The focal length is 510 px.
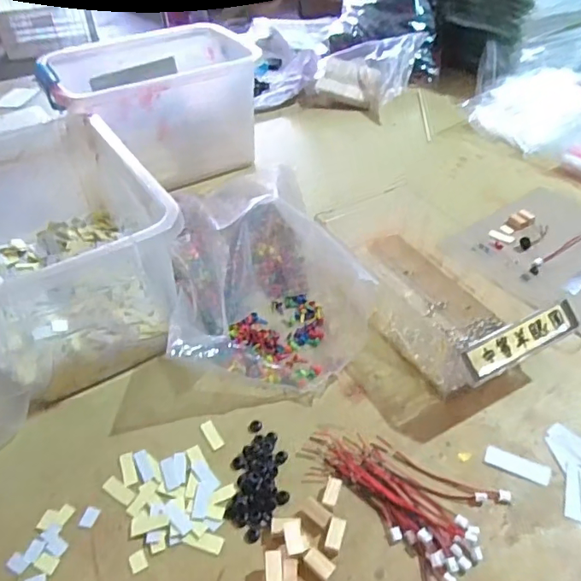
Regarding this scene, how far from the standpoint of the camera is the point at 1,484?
1.334 feet

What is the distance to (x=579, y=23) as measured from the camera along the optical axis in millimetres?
904

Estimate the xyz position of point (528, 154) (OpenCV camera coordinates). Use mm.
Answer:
(348, -199, 750)

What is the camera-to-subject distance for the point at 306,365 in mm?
476

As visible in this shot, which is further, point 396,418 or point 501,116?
point 501,116

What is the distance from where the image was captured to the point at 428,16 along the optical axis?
97.5cm

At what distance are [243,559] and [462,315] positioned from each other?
0.309 metres

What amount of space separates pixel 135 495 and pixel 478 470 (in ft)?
0.866

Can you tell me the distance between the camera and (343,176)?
2.455 feet

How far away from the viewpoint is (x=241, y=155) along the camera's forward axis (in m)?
0.758

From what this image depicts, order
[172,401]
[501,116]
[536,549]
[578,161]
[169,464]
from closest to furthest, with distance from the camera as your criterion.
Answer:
[536,549], [169,464], [172,401], [578,161], [501,116]

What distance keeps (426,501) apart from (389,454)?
4.4cm

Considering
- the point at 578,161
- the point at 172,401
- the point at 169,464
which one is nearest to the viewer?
the point at 169,464

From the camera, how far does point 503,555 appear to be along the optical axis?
35.1 centimetres

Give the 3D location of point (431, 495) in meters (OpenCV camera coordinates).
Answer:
(0.105, 0.153, 0.384)

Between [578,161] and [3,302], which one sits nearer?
[3,302]

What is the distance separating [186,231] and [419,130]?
45.8 cm

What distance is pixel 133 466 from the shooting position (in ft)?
1.349

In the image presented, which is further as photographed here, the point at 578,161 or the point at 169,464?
the point at 578,161

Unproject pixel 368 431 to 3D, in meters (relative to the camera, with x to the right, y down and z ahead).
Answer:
(0.065, 0.117, 0.426)

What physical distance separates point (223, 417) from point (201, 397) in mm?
34

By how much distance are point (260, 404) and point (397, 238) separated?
279 mm

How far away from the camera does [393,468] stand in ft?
1.306
